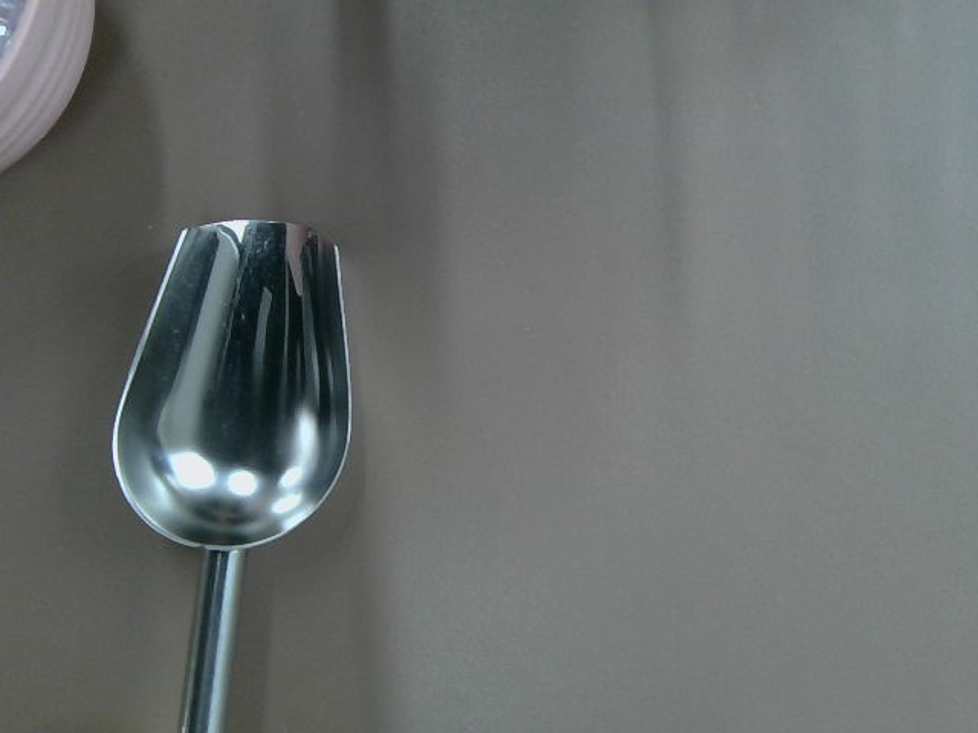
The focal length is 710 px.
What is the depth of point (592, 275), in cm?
33.8
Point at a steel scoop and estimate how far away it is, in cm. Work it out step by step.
Location: (237, 414)
Endpoints: (114, 440), (319, 503)
Span in the image = √((319 − 114)² + (503 − 440)²) = 214 px
True span ≈ 8.8 cm
Depth = focal length × true span ÷ span in the image = 710 × 8.8 ÷ 214 = 29.2 cm
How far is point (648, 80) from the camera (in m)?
0.34
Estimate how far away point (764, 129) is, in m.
0.34
